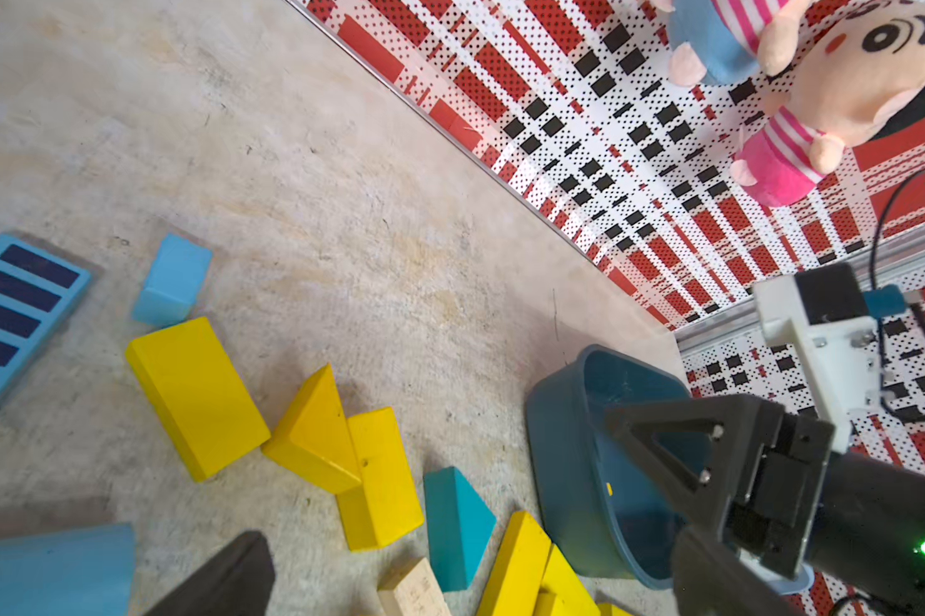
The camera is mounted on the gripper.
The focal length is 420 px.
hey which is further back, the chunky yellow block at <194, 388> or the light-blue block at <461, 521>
In terms of distance to the camera, between the chunky yellow block at <194, 388> and the light-blue block at <461, 521> the larger belongs to the light-blue block.
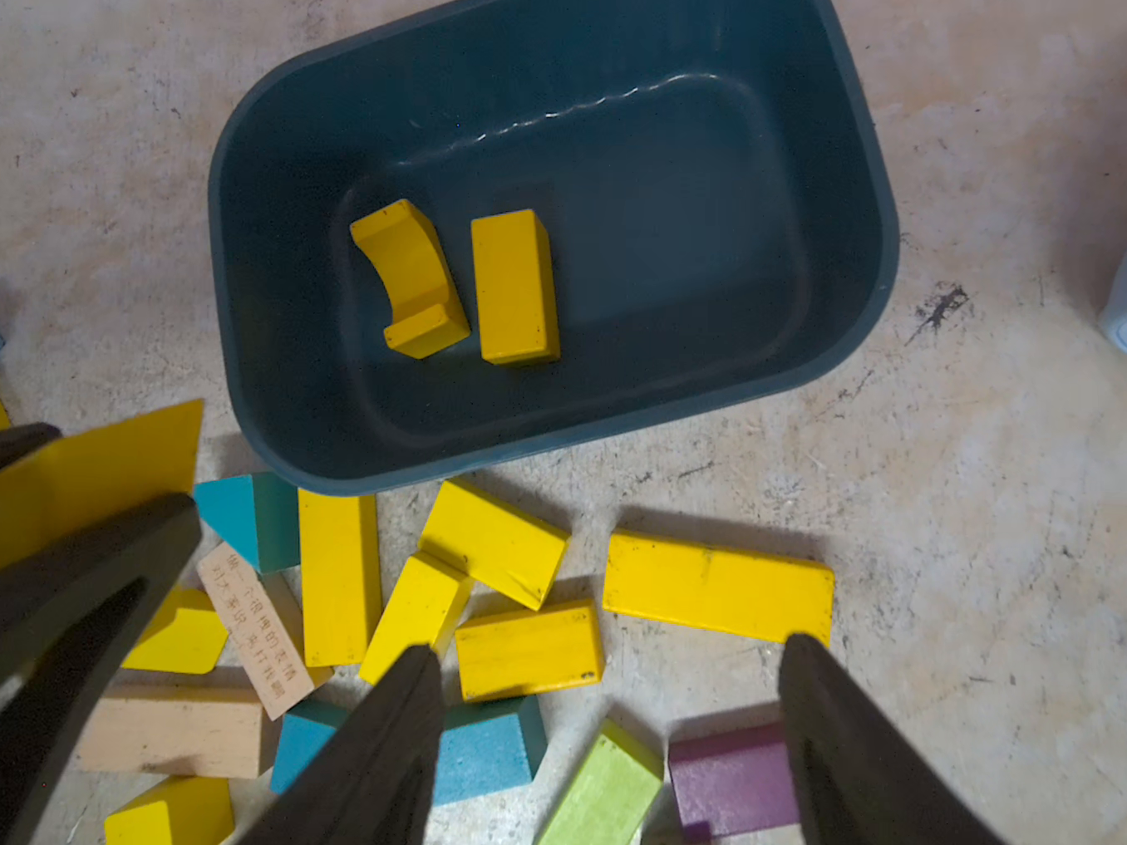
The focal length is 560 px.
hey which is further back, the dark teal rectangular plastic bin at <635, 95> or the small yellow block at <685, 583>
In terms of distance to the camera, between the dark teal rectangular plastic bin at <635, 95> and the small yellow block at <685, 583> the larger belongs to the dark teal rectangular plastic bin.
